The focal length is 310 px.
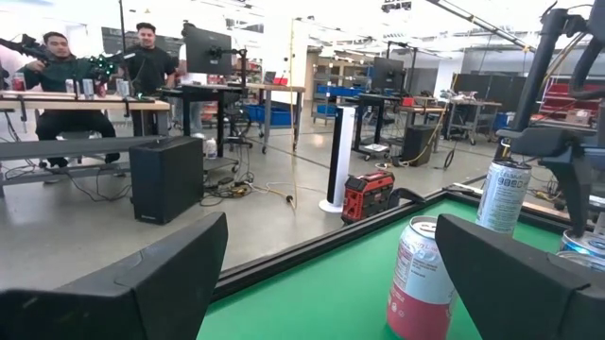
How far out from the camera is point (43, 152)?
2056 mm

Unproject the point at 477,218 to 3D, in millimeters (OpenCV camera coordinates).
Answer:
(288, 76, 507)

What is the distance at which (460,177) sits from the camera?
10.844ft

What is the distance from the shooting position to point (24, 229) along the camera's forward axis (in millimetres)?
1861

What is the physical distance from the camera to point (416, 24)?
4760mm

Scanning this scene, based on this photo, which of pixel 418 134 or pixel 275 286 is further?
pixel 418 134

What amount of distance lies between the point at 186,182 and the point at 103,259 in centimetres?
77.2

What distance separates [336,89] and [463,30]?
2.202 metres

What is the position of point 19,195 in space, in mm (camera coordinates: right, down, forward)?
(-2170, 175, 2300)

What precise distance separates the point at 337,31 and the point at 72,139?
3.981 m

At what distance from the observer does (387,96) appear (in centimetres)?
361.1

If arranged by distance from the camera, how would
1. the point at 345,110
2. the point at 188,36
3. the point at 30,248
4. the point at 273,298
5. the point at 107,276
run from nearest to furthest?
the point at 107,276 → the point at 273,298 → the point at 30,248 → the point at 345,110 → the point at 188,36

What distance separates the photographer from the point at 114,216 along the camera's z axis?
6.815 ft

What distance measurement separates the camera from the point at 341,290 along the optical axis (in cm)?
39.1

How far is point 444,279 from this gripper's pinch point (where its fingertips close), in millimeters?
219

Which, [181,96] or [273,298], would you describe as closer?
[273,298]

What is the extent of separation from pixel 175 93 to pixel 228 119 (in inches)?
38.20

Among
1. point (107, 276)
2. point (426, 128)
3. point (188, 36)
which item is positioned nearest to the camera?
point (107, 276)

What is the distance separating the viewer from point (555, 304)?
0.203 feet

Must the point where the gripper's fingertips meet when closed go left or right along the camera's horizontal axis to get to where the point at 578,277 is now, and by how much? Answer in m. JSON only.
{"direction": "right", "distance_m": 0.046}

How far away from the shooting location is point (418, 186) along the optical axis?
292.7 centimetres

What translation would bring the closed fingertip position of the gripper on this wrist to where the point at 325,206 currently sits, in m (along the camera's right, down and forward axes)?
(0.151, 0.245, 2.311)

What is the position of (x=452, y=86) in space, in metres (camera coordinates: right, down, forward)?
(2.365, -1.392, 4.892)

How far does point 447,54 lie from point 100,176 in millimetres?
5024

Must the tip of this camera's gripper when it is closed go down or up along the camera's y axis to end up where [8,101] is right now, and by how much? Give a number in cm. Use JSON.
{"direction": "up", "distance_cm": 39.1}

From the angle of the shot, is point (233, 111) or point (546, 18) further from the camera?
point (233, 111)

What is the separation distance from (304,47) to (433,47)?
205.5cm
